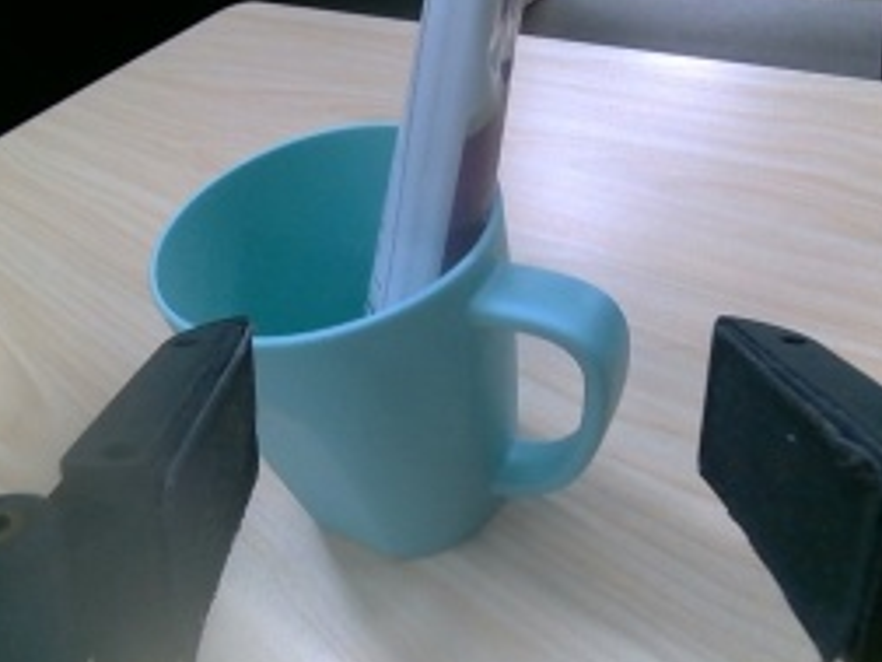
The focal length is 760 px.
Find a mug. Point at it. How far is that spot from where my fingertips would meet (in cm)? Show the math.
Where the fingertips would meet: pixel (475, 365), depth ~ 11.2 cm
Mug: pixel (397, 453), depth ~ 18.4 cm
Ahead = object depth - fingertip depth = 18.4 - 11.2 = 7.2 cm
Right of the fingertips ~ -1.3 cm
Down from the fingertips ~ 2.5 cm
Straight-line distance = sqrt(ahead**2 + right**2 + down**2) = sqrt(7.2**2 + (-1.3)**2 + 2.5**2) = 7.7 cm
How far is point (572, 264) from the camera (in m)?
0.307
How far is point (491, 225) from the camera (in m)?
0.167
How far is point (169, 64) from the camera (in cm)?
56.8
